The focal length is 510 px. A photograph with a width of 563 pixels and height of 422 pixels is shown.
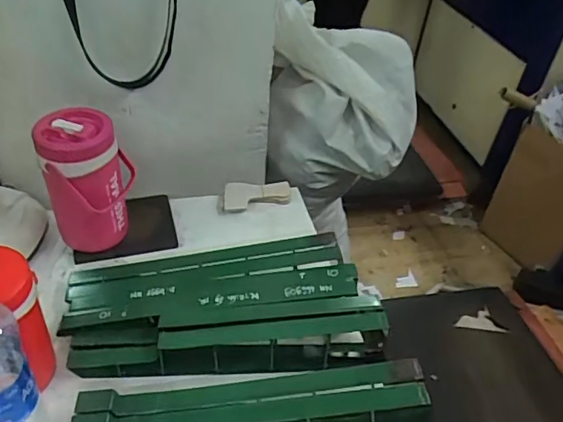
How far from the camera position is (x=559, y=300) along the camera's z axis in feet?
6.372

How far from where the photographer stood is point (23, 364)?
0.618m

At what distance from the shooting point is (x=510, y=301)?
6.027 ft

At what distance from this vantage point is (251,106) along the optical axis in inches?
46.82

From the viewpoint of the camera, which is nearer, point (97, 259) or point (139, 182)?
point (97, 259)

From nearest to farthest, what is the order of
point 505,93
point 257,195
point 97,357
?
point 97,357
point 257,195
point 505,93

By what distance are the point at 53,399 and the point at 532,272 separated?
1843 mm

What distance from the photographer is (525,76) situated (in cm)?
220.7

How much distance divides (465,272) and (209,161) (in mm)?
1215

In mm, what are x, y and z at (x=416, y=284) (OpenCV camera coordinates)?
(518, 284, 2019)

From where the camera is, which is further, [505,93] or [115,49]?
[505,93]

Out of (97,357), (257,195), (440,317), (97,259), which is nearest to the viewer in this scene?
(97,357)

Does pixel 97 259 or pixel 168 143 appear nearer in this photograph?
pixel 97 259

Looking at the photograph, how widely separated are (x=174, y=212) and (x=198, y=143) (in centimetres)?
20.1

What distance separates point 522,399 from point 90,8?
150.9 cm

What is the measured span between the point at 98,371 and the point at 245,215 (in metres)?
0.464

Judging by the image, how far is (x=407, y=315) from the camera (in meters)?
1.652

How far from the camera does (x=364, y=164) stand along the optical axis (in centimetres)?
128.6

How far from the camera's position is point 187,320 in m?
0.810

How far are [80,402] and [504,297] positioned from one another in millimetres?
1543

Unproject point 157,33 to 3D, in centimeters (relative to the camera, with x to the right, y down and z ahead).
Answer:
(-24.2, -34.6, 98.8)

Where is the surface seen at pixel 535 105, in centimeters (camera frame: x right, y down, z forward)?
(101.6, -42.3, 213.4)

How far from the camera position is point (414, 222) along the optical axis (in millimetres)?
2275
